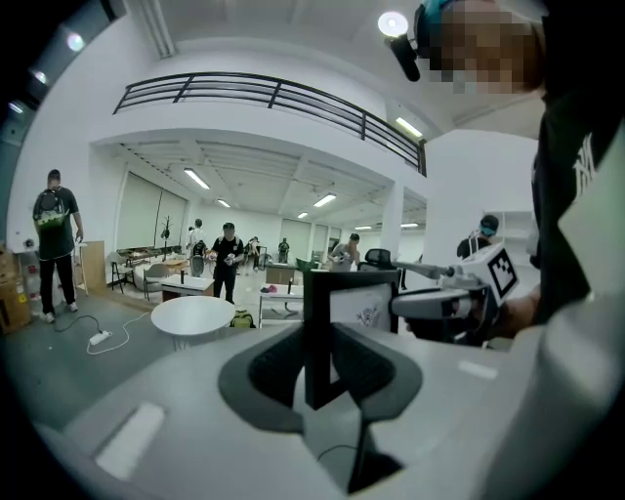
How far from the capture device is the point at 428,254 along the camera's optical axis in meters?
2.530

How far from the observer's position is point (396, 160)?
2179 mm

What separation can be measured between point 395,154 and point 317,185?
71.79 inches

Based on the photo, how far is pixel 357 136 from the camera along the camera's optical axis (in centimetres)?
213.3

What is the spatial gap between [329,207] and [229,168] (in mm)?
3200

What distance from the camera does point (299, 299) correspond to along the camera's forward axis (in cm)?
181.4

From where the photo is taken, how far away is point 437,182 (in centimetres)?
231.8

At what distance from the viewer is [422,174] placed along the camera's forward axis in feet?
8.717

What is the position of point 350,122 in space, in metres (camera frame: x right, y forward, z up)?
(0.557, 2.040, 2.189)

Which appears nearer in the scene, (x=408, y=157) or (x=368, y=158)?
(x=368, y=158)

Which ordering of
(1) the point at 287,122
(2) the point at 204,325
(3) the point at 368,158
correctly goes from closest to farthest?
(2) the point at 204,325 → (1) the point at 287,122 → (3) the point at 368,158

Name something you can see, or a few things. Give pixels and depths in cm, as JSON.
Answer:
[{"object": "round white table", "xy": [196, 313], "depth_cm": 81.0}]

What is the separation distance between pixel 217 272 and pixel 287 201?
3.219m

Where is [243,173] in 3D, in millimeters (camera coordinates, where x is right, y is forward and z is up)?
(-1788, 3123, 1854)

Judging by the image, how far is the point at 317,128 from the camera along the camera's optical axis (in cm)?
167.5

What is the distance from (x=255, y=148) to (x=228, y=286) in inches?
99.17

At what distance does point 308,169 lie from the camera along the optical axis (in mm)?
2745

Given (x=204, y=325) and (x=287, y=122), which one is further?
(x=287, y=122)
